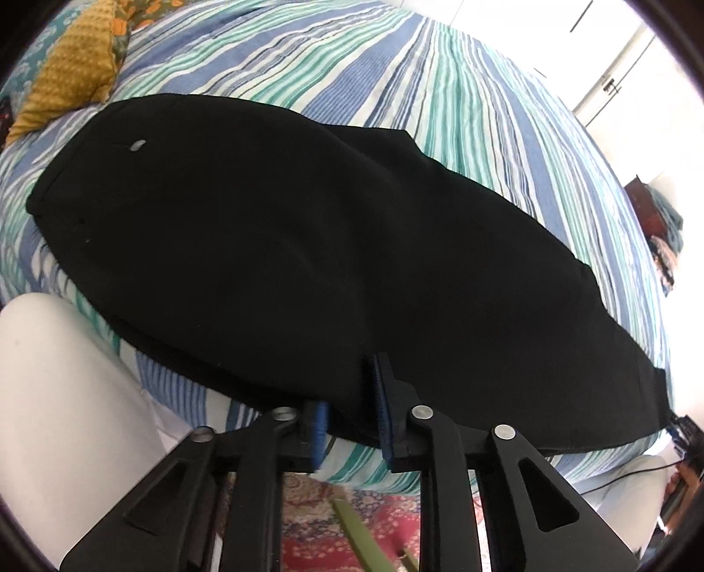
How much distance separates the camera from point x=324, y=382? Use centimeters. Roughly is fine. The depth is 10 centimeters.
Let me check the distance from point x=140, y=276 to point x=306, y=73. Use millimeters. Just about 335 millimeters.
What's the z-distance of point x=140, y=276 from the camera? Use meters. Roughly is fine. Approximately 0.10 meters.
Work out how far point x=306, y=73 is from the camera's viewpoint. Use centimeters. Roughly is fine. Estimated at 27 centimeters.
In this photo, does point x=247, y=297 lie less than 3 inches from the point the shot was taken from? no
